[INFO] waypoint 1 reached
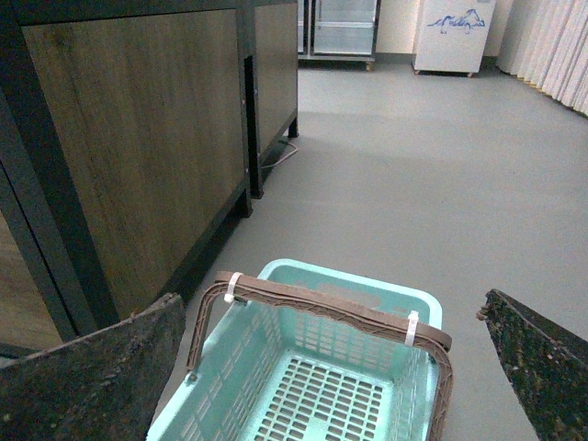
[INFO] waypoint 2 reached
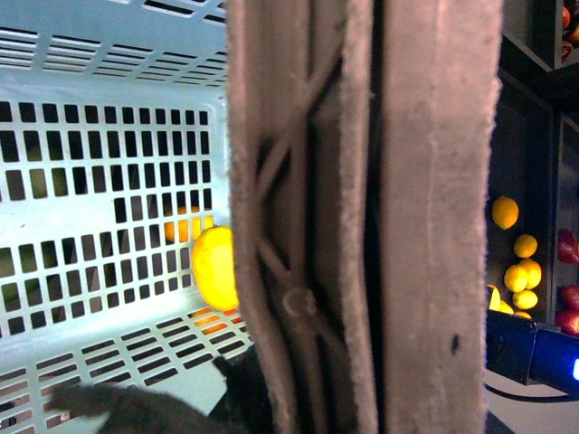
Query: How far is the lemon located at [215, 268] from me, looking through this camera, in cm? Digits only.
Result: 32.8
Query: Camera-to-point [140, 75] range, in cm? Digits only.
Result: 27.0
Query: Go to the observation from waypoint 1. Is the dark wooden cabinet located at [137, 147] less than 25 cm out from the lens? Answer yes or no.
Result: no
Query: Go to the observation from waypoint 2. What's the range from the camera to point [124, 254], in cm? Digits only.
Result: 31.3
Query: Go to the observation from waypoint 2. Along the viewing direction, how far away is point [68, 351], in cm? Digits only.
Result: 29.0
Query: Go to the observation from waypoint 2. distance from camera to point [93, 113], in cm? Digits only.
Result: 28.8
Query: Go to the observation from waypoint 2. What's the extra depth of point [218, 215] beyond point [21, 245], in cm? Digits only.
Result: 9.0
